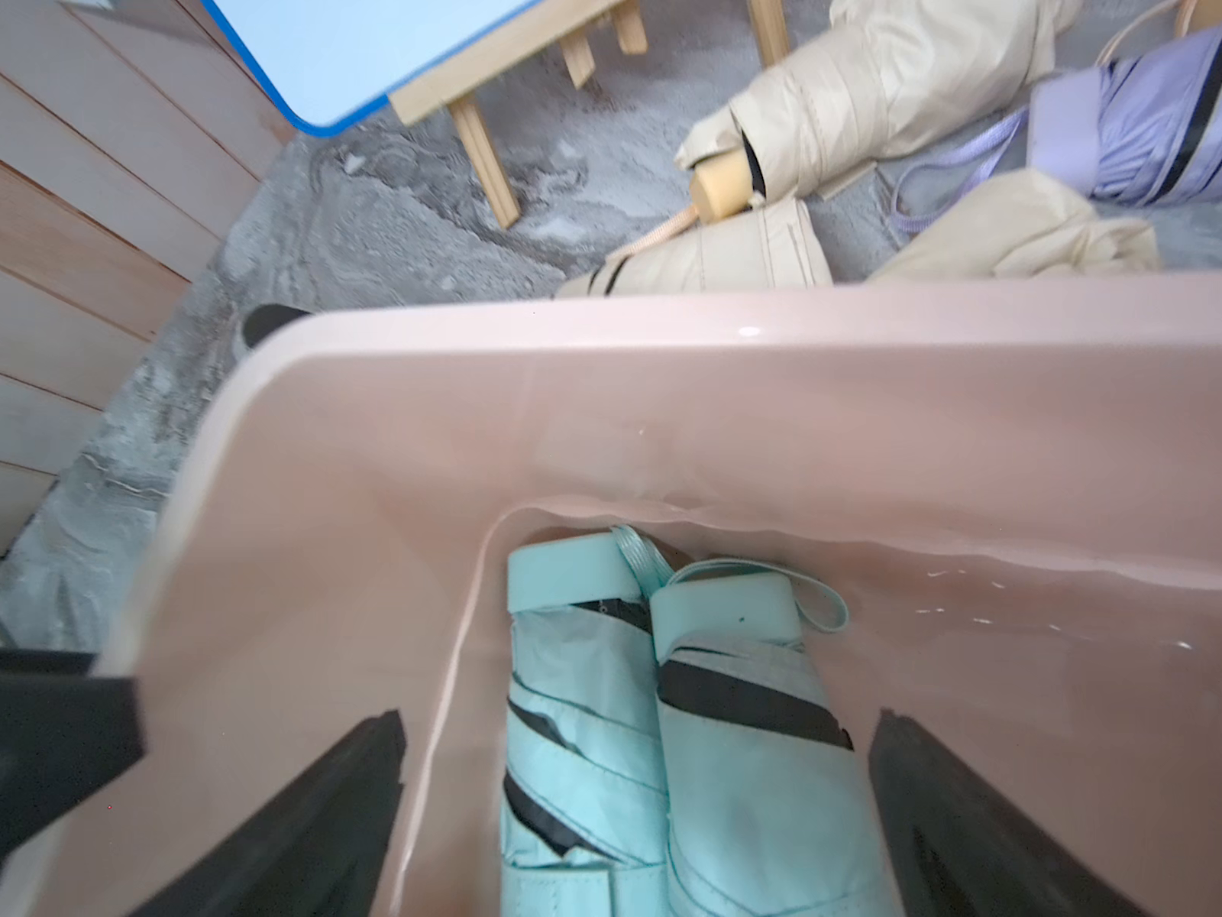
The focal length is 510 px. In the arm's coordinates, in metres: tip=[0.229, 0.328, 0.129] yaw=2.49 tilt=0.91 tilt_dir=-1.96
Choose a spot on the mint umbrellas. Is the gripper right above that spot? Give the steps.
Mint umbrellas: at (746, 753)
Going straight down, the gripper lands at: (719, 722)
Error right in the picture ≈ 0.008 m
Error up in the picture ≈ -0.008 m
Picture right, in the arm's axes = (cos(yaw), sin(yaw)) = (cos(2.49), sin(2.49)) = (-0.795, 0.606)
Picture up, in the arm's axes = (-sin(yaw), cos(yaw)) = (-0.606, -0.795)
Move = error right × picture right + error up × picture up = 0.008 × (-0.795, 0.606) + (-0.008) × (-0.606, -0.795) = (-0.002, 0.011) m
Goal = tip + move = (0.229, 0.328) + (-0.002, 0.011) = (0.227, 0.339) m
Distance to move = √((-0.002)² + 0.011²) = 0.011 m
Lined up (within 0.02 m)? 0.011 < 0.02, so yes
